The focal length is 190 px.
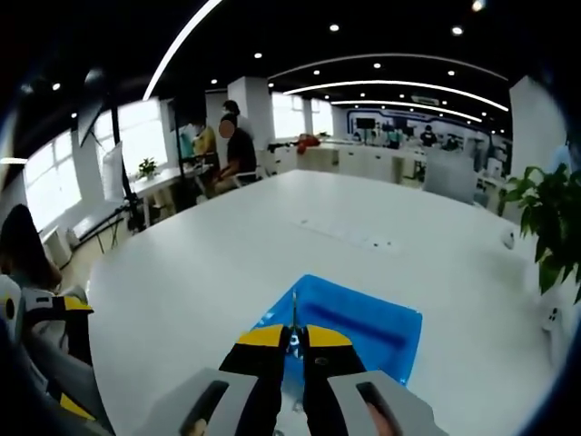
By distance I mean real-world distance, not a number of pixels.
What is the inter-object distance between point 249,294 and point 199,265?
0.15 metres

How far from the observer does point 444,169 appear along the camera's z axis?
1025 mm

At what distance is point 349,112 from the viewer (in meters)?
5.26

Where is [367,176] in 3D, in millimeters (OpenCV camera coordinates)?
(1004, -743, 2382)

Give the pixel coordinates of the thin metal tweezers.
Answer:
(294, 314)

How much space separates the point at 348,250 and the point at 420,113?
19.824 feet

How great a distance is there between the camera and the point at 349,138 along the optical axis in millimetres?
5416

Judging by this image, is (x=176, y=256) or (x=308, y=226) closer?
(x=176, y=256)

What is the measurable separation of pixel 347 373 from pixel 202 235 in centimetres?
50.4

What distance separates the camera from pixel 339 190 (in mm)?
741

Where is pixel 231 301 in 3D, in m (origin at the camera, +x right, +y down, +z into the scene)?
(-0.098, 0.112, 0.284)

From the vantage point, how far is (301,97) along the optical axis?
5074 mm

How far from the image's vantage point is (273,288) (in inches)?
12.11

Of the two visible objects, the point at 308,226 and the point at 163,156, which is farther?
the point at 163,156

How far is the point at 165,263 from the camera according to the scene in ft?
1.23

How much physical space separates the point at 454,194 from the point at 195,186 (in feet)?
8.75

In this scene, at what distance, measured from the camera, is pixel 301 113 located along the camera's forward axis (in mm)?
5263

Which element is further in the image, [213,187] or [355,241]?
[213,187]
